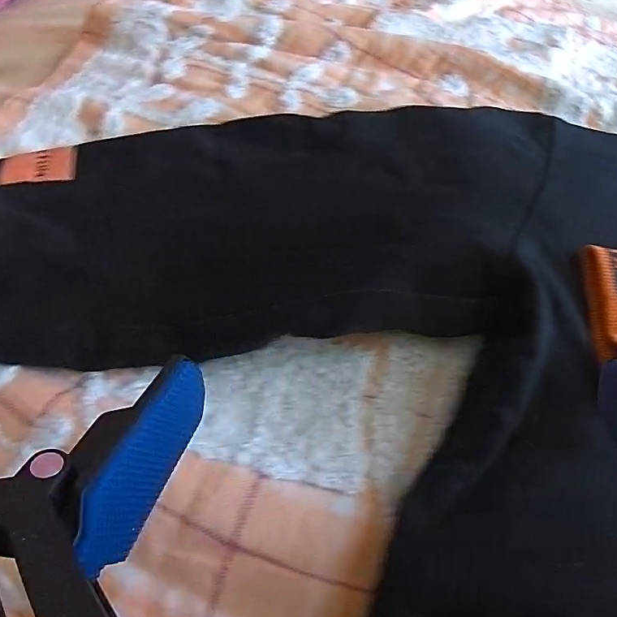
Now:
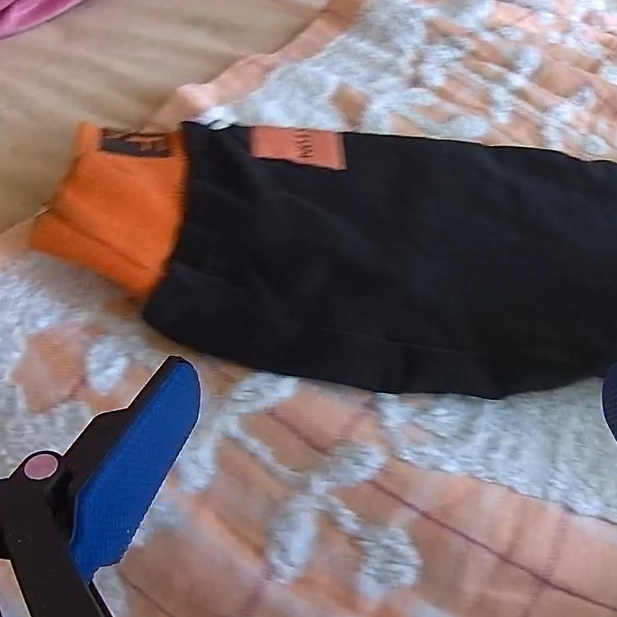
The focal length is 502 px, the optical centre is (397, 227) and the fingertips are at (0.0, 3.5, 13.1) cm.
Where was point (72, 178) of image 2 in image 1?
out of view
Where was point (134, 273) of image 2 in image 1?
out of view
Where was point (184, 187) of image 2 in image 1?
out of view
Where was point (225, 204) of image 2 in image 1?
out of view
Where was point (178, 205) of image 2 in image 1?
out of view
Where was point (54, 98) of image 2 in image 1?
out of view
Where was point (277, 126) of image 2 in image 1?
[28, 152]
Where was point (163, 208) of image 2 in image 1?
out of view
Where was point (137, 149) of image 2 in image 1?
out of view
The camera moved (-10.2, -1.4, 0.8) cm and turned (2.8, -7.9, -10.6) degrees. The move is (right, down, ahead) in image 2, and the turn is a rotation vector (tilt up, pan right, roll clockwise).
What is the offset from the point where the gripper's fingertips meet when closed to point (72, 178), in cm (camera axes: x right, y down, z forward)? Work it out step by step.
In image 1: out of view, so can't triangulate
Depth: about 14.5 cm
Right of the camera: about -11.1 cm
Down from the camera: about -1.7 cm
Offset = (right, down, depth) - fingertips = (-11.1, -1.7, 14.5) - (0.0, 3.5, 13.1) = (-11.1, -5.2, 1.4) cm
Between the fingers? no
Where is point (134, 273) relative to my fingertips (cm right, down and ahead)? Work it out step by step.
In image 1: out of view, so can't triangulate
Depth: about 14.7 cm
Right of the camera: about -8.6 cm
Down from the camera: about 1.5 cm
Offset = (right, down, depth) - fingertips = (-8.6, 1.5, 14.7) - (0.0, 3.5, 13.1) = (-8.6, -2.0, 1.6) cm
Between the fingers? no
